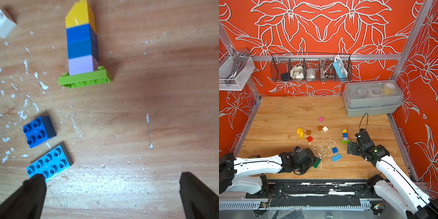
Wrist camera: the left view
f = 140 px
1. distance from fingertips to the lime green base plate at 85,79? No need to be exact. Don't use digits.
eleven centimetres
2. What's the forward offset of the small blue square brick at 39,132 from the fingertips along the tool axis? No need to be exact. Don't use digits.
nine centimetres
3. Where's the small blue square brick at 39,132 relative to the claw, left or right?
left
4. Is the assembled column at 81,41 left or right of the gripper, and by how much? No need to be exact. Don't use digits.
left four centimetres
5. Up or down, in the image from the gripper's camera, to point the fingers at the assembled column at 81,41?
up
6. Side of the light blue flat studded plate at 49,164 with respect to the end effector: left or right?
left
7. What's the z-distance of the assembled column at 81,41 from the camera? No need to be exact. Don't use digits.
eighteen centimetres
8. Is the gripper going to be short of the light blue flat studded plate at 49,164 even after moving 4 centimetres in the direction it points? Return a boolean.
true
